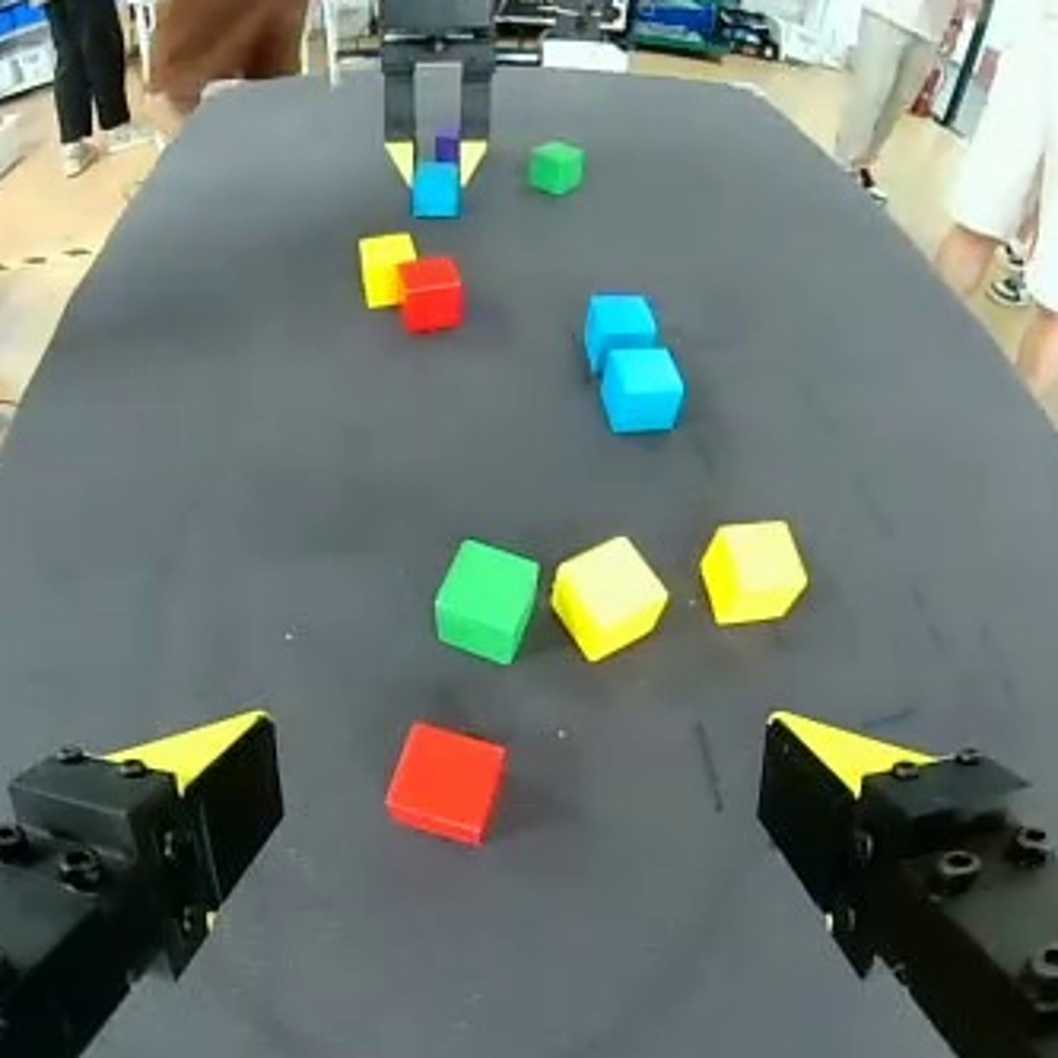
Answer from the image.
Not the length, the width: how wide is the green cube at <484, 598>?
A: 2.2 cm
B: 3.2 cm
B: 3.2 cm
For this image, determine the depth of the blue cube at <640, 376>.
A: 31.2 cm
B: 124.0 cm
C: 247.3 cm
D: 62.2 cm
A: 31.2 cm
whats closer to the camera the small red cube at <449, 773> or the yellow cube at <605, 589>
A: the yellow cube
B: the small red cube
B: the small red cube
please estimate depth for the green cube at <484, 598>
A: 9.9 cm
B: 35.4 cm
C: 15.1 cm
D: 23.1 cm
D: 23.1 cm
